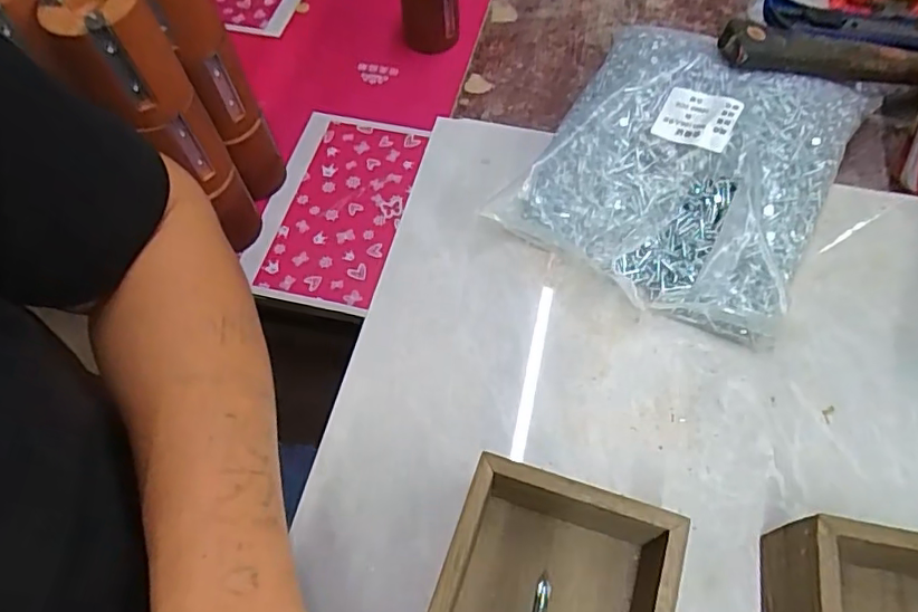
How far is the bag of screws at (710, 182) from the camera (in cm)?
42.8
